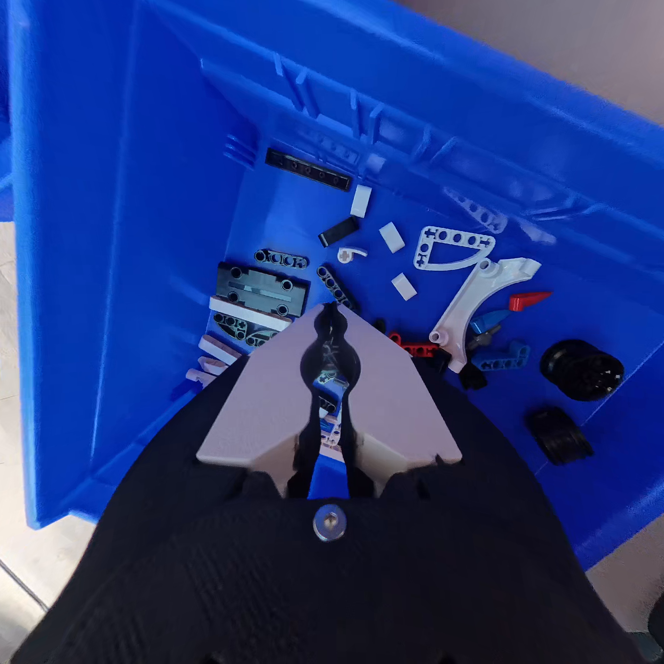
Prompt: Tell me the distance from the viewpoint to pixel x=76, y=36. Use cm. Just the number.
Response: 6.8

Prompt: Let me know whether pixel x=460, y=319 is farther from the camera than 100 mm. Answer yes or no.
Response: yes

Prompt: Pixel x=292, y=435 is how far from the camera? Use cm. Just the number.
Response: 6.9

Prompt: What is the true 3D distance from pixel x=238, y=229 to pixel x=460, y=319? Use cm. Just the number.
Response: 14.4

